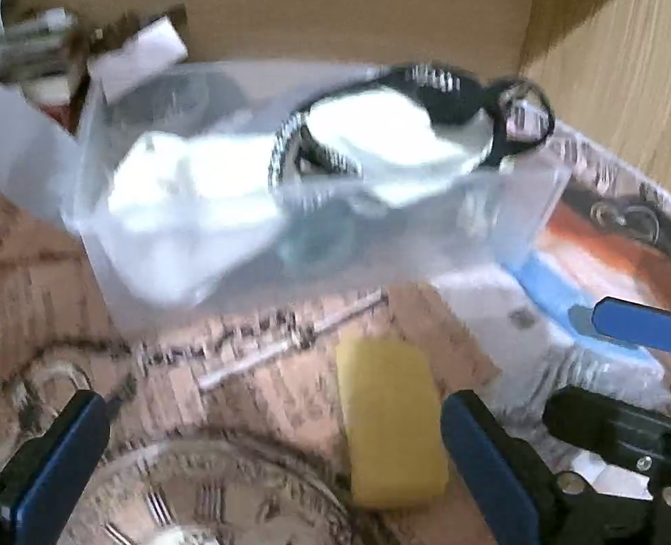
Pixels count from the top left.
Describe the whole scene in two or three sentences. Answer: A clear plastic container holding white items and a black strap sits on a surface printed with a vintage clock and key design. A yellow rectangular block lies in front of it, with dark gripper fingers visible at the lower edges. Wood-toned panels stand behind, and some clutter is visible at the upper left.
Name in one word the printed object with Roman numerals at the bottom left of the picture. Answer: Clock
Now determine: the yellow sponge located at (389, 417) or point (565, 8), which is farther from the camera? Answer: Point (565, 8).
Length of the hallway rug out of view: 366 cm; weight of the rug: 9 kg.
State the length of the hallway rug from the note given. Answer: The hallway rug is 366 cm long.
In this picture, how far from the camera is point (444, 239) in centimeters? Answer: 21.6 cm.
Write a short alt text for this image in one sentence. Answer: Gripper fingers near a yellow block and a clear plastic container on a vintage-patterned surface.
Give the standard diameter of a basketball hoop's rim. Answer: A standard basketball rim is 18 inches, or about 46 cm, in diameter.
